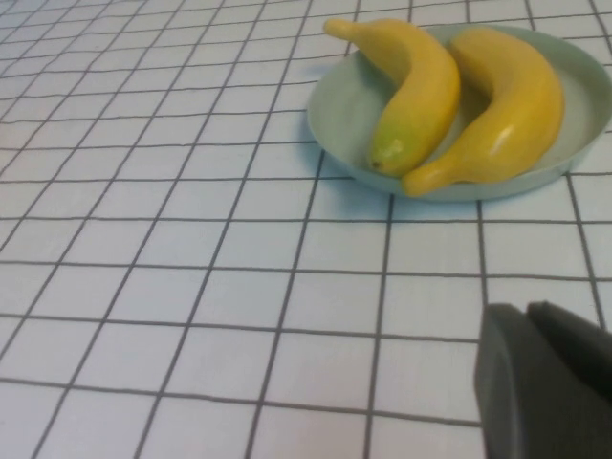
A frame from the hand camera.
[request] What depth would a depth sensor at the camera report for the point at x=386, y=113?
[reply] Roughly 33 cm.
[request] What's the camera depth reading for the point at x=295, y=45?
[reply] Roughly 52 cm.
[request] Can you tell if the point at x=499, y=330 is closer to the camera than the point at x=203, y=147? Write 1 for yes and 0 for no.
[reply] 1
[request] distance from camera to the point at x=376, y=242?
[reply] Roughly 33 cm.
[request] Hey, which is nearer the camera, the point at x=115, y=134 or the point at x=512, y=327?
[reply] The point at x=512, y=327.
